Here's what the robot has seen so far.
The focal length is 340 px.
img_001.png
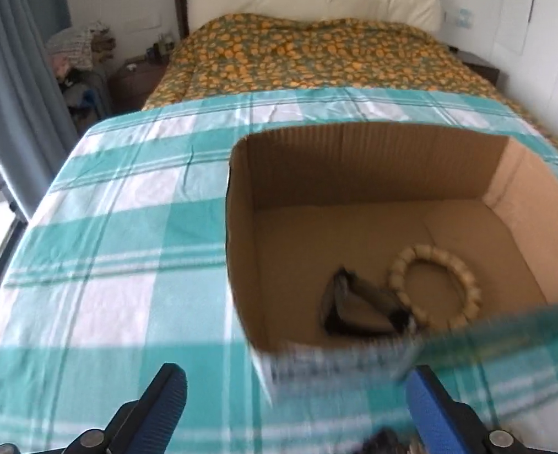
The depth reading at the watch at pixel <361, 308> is 25.6 cm.
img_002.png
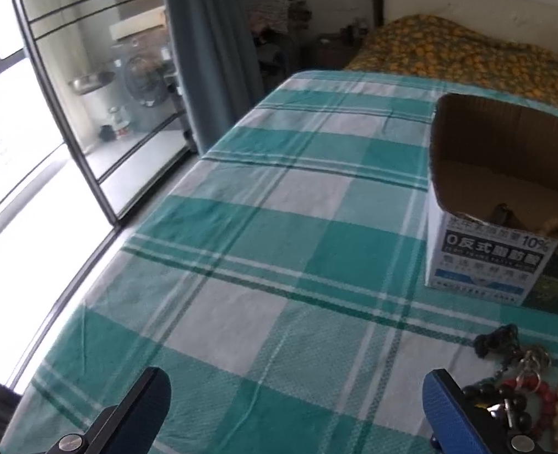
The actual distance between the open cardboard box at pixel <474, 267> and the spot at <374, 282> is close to 8.4 cm.
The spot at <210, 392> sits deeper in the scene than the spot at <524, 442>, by 16.3 cm.
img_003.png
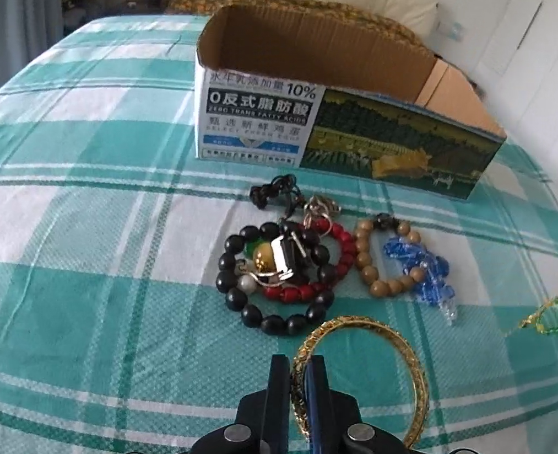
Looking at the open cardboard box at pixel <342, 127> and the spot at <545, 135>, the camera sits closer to the open cardboard box at pixel <342, 127>.
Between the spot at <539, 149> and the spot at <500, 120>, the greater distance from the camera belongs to the spot at <500, 120>.
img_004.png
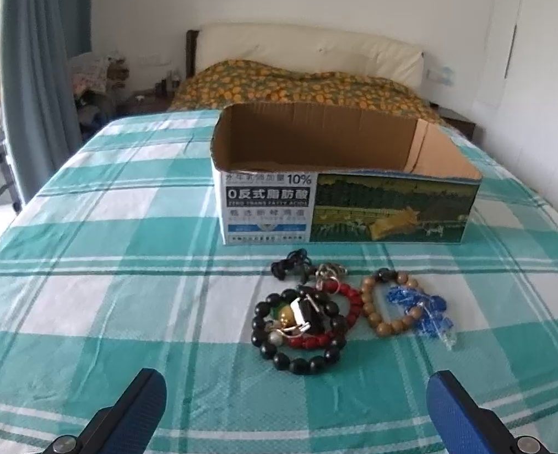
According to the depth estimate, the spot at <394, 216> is 33.6 cm from the camera.
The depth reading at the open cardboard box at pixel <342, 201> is 32.1 cm.
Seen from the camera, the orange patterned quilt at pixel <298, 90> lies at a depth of 206.1 cm.
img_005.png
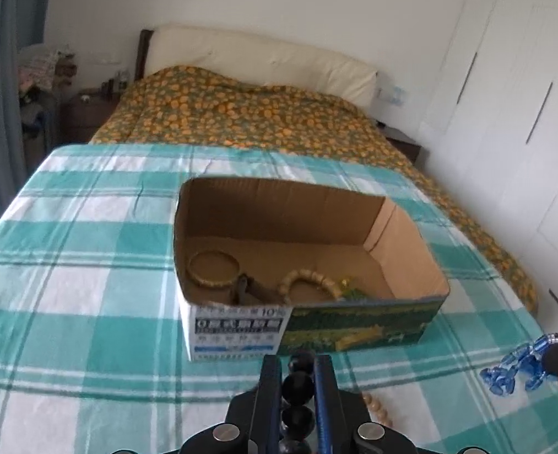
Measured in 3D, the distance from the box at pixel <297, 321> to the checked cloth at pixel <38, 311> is 28.2 cm.
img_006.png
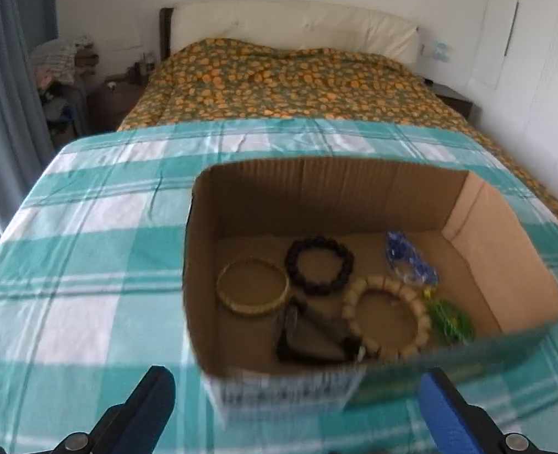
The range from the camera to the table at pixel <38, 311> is 27.3 cm.
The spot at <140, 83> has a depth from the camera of 210.1 cm.
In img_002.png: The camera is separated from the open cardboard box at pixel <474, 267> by 22.2 cm.
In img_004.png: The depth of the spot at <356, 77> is 220.3 cm.
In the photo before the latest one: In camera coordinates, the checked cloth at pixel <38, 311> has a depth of 29.8 cm.
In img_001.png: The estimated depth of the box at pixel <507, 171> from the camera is 31.4 cm.
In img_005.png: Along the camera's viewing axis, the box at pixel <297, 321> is 29.5 cm out.
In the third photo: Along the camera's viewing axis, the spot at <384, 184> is 30.4 cm out.
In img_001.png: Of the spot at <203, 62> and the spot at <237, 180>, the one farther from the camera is the spot at <203, 62>.
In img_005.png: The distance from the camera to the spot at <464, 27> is 221.4 cm.
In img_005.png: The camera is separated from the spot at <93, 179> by 54.9 cm.
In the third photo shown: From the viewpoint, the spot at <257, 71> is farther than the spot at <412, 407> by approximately 24.4 cm.
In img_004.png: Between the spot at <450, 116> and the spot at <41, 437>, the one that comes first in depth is the spot at <41, 437>.
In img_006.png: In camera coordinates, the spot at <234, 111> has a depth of 147.7 cm.
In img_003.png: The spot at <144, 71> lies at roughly 37.9 cm from the camera.
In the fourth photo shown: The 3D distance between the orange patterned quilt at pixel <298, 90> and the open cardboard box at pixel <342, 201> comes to 193.9 cm.
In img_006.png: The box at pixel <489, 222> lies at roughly 31.4 cm from the camera.
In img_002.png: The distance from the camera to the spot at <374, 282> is 27.0 cm.
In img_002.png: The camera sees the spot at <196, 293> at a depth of 29.0 cm.
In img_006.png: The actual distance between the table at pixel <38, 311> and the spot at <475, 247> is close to 47.0 cm.
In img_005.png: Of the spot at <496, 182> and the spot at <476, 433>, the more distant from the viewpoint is the spot at <496, 182>.
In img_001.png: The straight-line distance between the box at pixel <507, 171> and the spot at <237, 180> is 28.8 cm.
